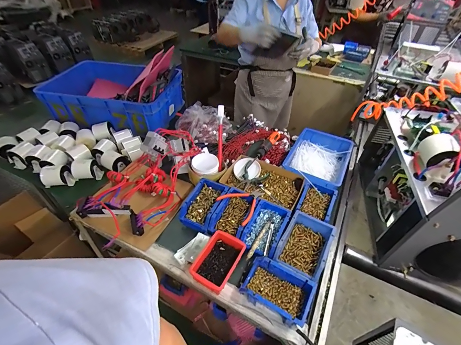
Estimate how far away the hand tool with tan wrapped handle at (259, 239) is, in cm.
67.8
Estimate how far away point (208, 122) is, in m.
1.012
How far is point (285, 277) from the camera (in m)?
0.550
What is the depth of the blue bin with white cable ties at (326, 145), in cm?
93.3
